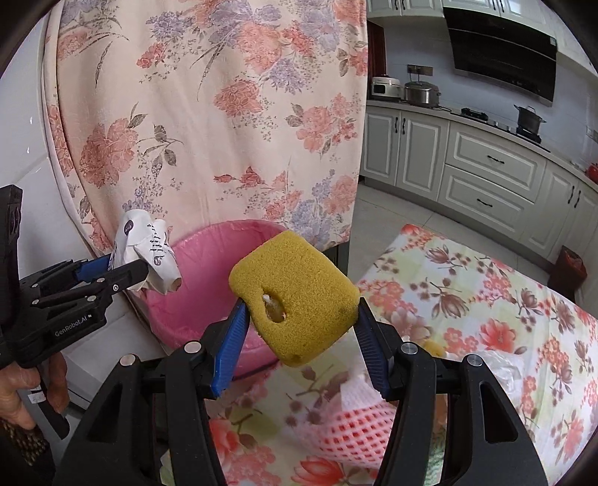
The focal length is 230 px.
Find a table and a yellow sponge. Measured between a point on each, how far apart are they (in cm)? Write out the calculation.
Table: at (486, 298), depth ≈ 29.0 cm
Yellow sponge: at (295, 295), depth ≈ 11.3 cm
Gap in the image plane ≈ 32.3 cm
Depth gap = 29.0 - 11.3 = 17.7 cm
Straight-line distance = sqrt(gap in the image plane^2 + depth gap^2) = sqrt(32.3^2 + 17.7^2) = 36.8 cm
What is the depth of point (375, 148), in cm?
171.3
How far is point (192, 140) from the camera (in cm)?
32.2
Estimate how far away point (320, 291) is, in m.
0.113
